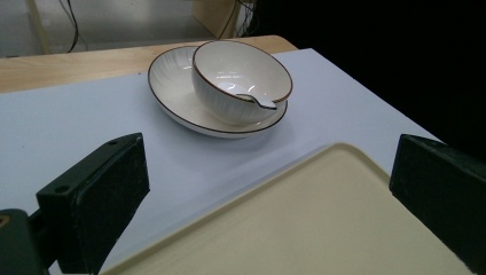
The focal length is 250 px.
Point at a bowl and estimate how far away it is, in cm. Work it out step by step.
Position in the image: (242, 79)
Opposite edges: (193, 82), (291, 82)
Size in the image = 291 - 193 = 98 px
True size ~ 11.4 cm
Distance from the camera = focal length * true size / size in the image = 250 * 11.4 / 98 = 29.1 cm
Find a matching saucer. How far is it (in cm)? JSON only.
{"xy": [171, 67], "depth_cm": 34.0}
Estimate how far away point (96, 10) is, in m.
1.751
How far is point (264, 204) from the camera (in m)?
0.246
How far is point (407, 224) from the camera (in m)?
0.283
